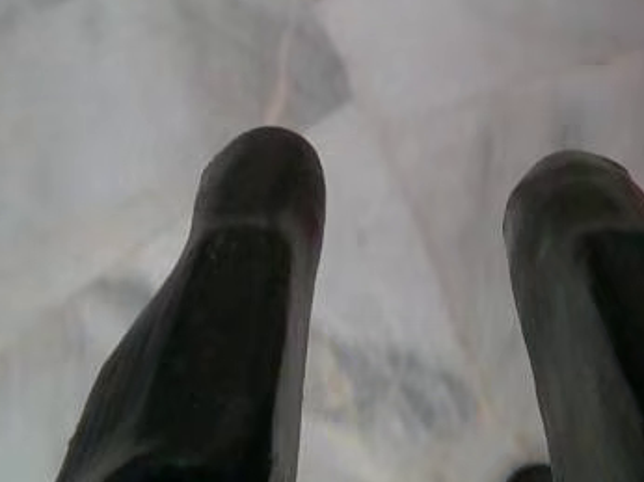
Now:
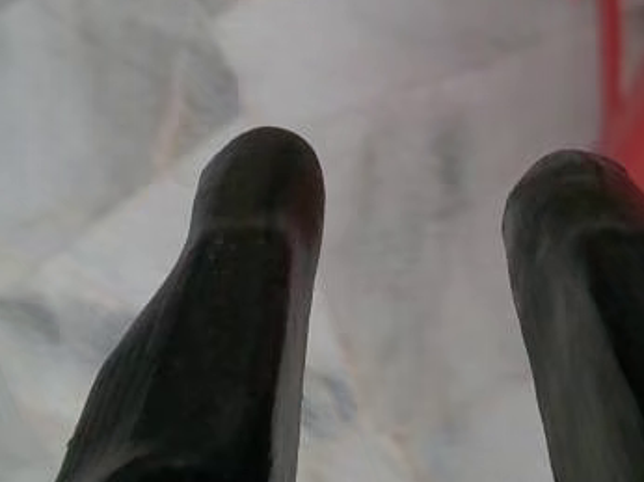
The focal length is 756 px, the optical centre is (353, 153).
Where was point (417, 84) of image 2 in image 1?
[533, 78]
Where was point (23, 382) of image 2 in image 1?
hidden
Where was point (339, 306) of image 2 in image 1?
[458, 302]
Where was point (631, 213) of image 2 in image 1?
on the gripper
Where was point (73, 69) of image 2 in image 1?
[172, 46]
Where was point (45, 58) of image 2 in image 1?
[142, 33]
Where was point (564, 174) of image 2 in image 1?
on the gripper
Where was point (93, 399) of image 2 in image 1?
on the gripper
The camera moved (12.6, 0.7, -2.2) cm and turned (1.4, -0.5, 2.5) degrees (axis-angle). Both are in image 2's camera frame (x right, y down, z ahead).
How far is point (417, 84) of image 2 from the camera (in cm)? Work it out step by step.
Same point in image 1: (533, 78)
Lens distortion: small
Without the rotation = (533, 78) rotated by (-1.4, 0.5, -2.5) degrees = (537, 89)
Parallax in x = 537 - 417 = 120 px
Pixels from centre = 537 - 353 = 184 px
Depth = (focal length * move right - pixels from centre * move ahead) / parallax = (756 * 12.6 - 184 * (-2.2)) / 120 = (9525.6 - (-404.8)) / 120 = 9930.4 / 120 = 82.8 cm
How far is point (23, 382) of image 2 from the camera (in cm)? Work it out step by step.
Same point in image 1: hidden, so can't triangulate
Depth ≈ 75.7 cm
